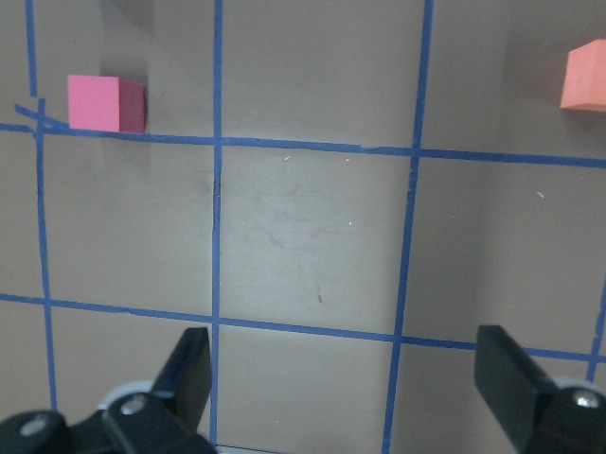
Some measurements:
The camera sees the spot at pixel (x=299, y=299) at a depth of 0.55m.
The camera depth at the spot at pixel (x=331, y=277) is 0.54m.
Along the camera's viewing axis, the spot at pixel (x=53, y=42) is 0.53m out.
Relative to the camera, the spot at pixel (x=185, y=359) sits at a depth of 0.12m.
The spot at pixel (x=543, y=183) sits 0.51m from the camera.
Measured point to point, the spot at pixel (x=543, y=183) and the spot at pixel (x=299, y=299) are 0.32m apart.
